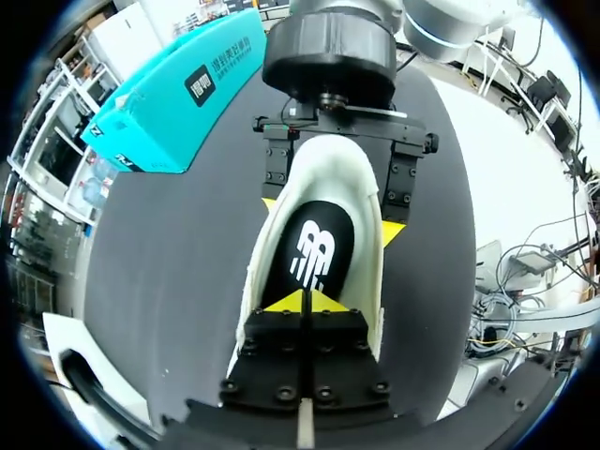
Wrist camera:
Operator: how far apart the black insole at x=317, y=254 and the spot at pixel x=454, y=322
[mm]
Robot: 176
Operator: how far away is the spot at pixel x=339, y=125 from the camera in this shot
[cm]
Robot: 12.6
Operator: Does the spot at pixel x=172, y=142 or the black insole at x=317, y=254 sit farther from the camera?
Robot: spot at pixel x=172, y=142
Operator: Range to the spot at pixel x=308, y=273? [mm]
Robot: 131
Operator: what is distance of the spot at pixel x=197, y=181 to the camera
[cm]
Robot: 24.9
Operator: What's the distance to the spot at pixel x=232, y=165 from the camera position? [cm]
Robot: 25.0
